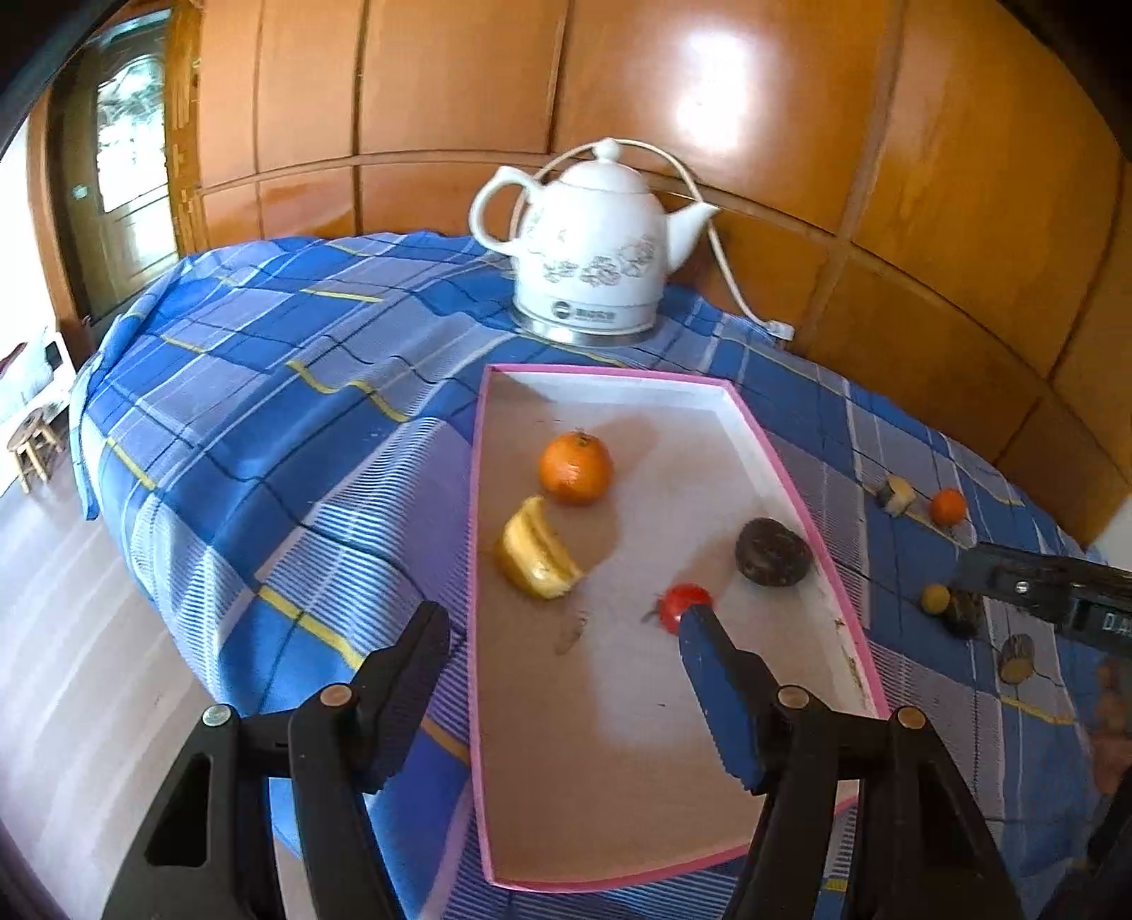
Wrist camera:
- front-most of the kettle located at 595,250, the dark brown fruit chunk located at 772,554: The dark brown fruit chunk
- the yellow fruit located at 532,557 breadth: 3.2 cm
